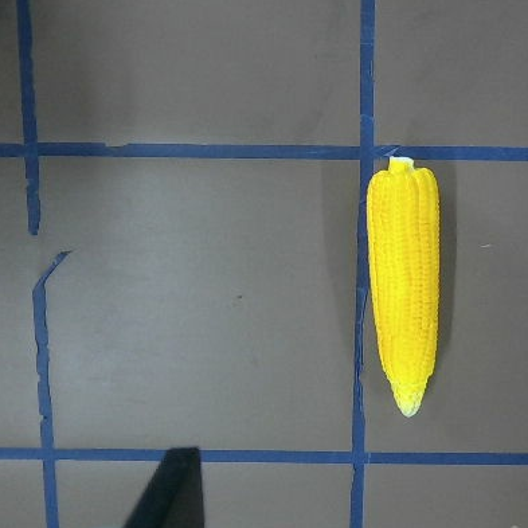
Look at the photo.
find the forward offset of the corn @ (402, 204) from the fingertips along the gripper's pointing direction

25.9 cm

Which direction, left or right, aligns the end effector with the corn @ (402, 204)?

right

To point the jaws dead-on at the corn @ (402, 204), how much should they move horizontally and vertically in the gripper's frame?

2.7 cm right, then 5.3 cm up

